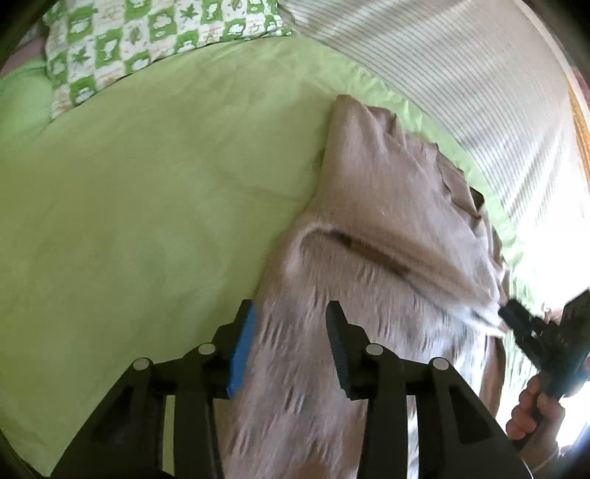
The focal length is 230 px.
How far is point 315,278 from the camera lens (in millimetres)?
167

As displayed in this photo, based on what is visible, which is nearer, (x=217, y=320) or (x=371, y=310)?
(x=217, y=320)

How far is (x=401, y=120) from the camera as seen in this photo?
0.957ft

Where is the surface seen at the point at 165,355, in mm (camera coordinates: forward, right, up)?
(117, -81, -70)

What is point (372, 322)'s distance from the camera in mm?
179

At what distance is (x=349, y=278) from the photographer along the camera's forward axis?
180mm

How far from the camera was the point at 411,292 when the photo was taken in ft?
0.686

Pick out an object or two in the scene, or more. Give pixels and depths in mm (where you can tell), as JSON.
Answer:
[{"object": "light green sheet", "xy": [148, 207], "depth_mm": 144}, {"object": "green-and-white patterned pillow", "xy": [148, 41]}, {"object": "small beige knit garment", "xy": [384, 228], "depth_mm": 196}, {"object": "striped white bedcover", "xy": [461, 74]}]

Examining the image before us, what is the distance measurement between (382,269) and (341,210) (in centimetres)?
6.7

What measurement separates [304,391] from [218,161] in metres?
0.195

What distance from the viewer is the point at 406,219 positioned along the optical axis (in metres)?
0.234

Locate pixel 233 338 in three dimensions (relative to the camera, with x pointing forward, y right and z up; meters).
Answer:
(0.084, -0.023, -0.037)

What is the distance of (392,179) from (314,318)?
18.4 centimetres

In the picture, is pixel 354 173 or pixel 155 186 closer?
pixel 155 186

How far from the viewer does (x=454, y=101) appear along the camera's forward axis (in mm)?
264

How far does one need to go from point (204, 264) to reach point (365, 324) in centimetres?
13.6

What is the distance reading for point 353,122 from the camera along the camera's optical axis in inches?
8.99
